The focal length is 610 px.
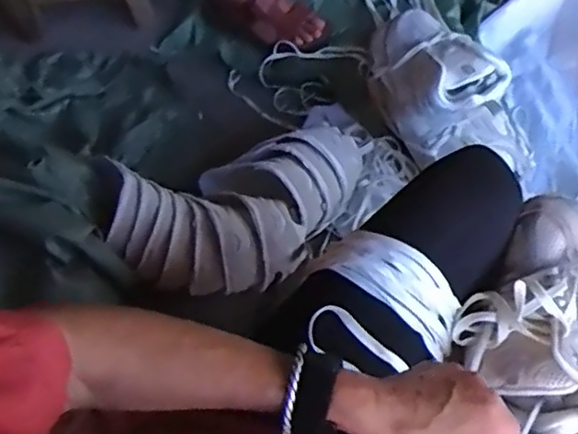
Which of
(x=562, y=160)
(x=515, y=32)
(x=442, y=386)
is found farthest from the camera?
(x=515, y=32)

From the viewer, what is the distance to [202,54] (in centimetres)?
144.0

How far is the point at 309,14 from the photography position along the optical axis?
1418 mm

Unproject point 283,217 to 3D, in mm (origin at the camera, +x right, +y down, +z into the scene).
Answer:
(-9, 1, 1000)

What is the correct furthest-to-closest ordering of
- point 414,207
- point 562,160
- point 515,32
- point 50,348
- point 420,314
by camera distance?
point 515,32 → point 562,160 → point 414,207 → point 420,314 → point 50,348

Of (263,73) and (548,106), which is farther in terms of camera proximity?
(263,73)

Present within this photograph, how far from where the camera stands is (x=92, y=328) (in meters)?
0.389

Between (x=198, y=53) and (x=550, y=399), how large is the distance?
1161 millimetres

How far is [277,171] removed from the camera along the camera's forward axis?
1045mm

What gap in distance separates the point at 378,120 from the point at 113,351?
0.952 metres

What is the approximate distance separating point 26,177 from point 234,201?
34.4 cm

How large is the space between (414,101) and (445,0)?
1.593 feet

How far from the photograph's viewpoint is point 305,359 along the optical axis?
1.286 ft

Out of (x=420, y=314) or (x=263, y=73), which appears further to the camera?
(x=263, y=73)

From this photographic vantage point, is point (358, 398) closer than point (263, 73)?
Yes

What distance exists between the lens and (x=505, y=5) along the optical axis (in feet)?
4.353

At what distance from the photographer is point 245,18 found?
1456 mm

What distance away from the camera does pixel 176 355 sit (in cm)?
39.0

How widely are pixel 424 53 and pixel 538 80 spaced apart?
0.385m

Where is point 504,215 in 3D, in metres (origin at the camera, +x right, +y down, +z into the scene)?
(0.204, -0.001, 0.581)

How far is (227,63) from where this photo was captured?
1.431 m

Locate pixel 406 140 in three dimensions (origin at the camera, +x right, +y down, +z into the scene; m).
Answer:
(0.210, -0.137, 1.094)
